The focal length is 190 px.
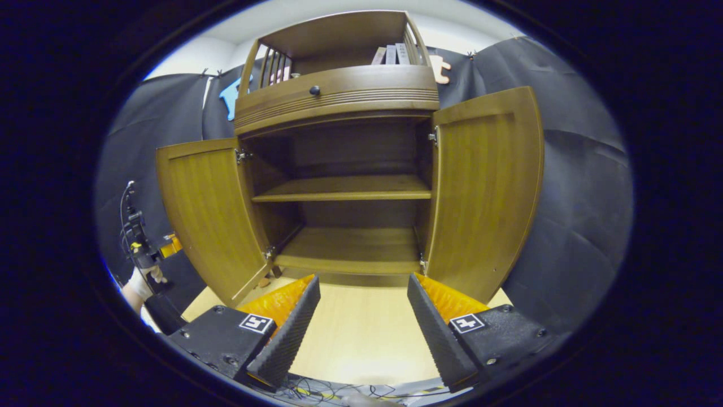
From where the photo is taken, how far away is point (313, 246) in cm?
67.4

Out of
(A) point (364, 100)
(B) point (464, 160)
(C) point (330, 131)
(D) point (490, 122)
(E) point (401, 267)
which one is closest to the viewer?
(D) point (490, 122)

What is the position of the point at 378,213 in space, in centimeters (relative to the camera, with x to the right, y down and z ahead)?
(7.1, 2.8, 78.2)

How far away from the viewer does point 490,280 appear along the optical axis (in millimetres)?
194

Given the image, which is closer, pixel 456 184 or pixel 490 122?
pixel 490 122

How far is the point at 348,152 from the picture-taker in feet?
2.291

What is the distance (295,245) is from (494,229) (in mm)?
681

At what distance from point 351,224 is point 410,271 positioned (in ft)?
1.275

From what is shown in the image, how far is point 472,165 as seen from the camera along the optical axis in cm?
23.7

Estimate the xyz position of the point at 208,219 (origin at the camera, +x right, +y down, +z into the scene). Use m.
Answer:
(-0.373, 0.031, 0.317)

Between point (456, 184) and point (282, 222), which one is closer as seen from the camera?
point (456, 184)

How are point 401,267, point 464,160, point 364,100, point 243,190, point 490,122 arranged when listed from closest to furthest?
point 490,122 < point 464,160 < point 364,100 < point 243,190 < point 401,267

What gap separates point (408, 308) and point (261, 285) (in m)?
0.545

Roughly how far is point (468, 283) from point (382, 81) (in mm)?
507

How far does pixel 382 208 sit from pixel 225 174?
61.0 centimetres

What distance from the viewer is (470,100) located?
18.8cm

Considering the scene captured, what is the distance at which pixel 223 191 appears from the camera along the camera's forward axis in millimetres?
364

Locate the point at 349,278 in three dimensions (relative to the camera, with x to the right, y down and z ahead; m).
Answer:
(-0.047, 0.300, 0.628)

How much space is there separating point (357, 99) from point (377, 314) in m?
0.655

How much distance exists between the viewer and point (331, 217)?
32.12 inches

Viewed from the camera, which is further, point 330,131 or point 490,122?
point 330,131

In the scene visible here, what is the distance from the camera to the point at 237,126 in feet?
1.194

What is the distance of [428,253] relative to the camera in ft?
1.543
